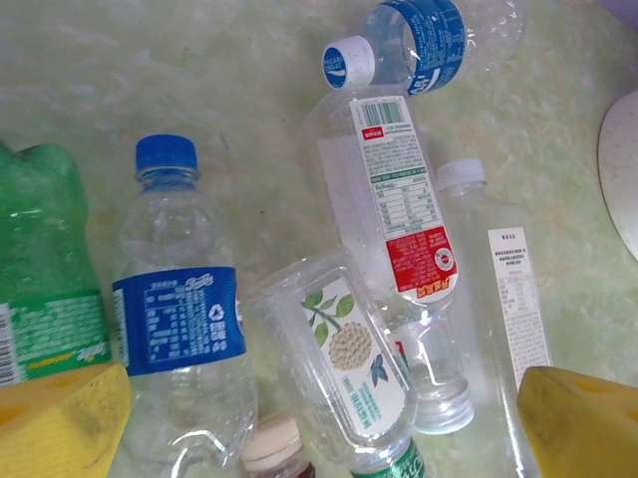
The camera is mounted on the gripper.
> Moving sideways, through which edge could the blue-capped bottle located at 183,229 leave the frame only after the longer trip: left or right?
Right.
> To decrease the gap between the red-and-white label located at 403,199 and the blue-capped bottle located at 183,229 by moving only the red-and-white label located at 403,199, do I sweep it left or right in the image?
Left.
